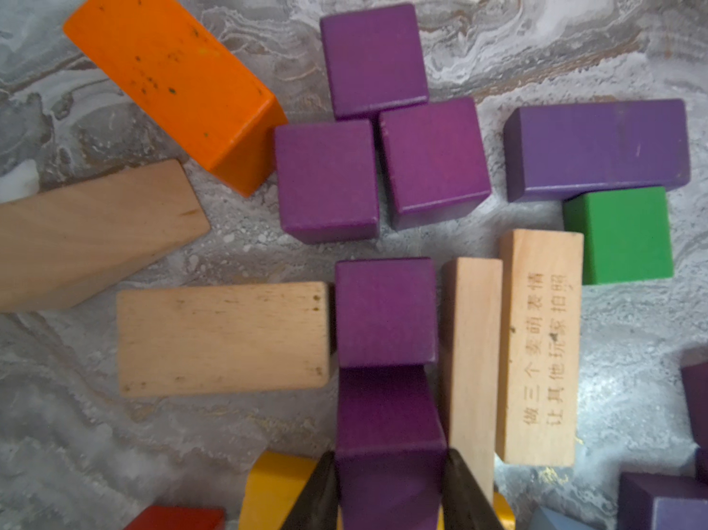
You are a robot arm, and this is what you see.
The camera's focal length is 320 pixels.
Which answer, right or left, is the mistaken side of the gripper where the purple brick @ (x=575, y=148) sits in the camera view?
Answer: left
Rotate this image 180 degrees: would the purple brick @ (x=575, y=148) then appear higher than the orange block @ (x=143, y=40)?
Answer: yes
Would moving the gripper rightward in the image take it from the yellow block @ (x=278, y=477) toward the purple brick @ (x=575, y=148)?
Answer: yes
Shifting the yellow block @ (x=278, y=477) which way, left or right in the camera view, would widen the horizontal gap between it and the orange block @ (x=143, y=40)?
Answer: right
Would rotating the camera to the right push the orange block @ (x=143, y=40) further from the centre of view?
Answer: yes
